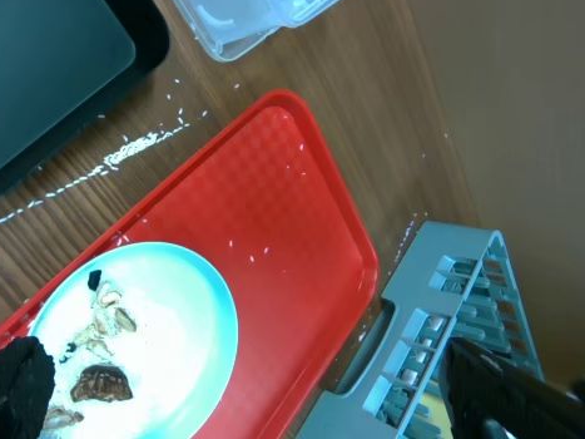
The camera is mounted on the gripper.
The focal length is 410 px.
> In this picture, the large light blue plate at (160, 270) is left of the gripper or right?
I'd say left.
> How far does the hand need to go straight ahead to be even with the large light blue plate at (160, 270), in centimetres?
21.3 cm forward.
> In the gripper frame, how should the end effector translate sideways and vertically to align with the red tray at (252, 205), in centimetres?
Aligning the claw with the red tray at (252, 205) in the gripper's own frame takes 0.7 cm right and 9.9 cm down.
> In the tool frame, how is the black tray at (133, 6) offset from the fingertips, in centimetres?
Go 8.3 cm left, 7.8 cm up and 26.5 cm forward.
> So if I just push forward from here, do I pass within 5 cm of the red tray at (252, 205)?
no
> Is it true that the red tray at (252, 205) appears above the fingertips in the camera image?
Yes.
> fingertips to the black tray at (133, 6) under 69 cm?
yes
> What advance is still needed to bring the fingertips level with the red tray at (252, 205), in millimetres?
Roughly 300 mm.
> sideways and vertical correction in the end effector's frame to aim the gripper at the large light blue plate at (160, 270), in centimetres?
Go 7.0 cm left and 11.9 cm down.
